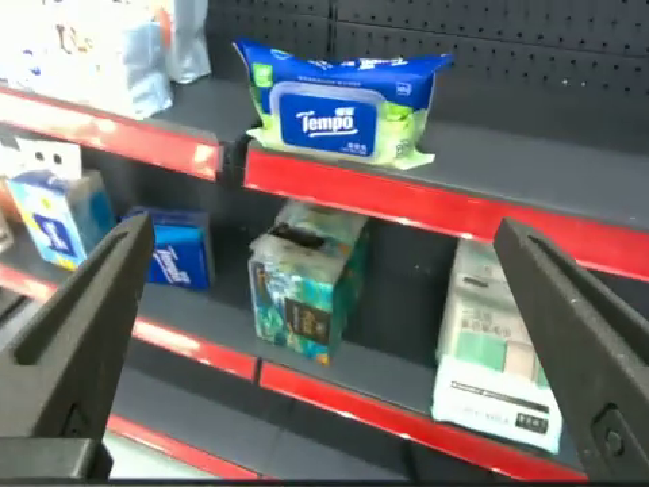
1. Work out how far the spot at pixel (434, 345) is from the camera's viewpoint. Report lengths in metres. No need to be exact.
Its depth is about 0.77 m.
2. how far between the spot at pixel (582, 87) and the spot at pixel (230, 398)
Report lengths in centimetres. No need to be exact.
Looks like 90 cm.
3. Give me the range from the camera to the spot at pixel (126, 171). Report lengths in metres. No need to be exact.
0.95 m, roughly.
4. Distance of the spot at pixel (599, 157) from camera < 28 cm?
no
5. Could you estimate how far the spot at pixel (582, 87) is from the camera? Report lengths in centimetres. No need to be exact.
About 60 cm from the camera.
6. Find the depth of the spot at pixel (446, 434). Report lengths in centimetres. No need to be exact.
It's about 65 cm away.
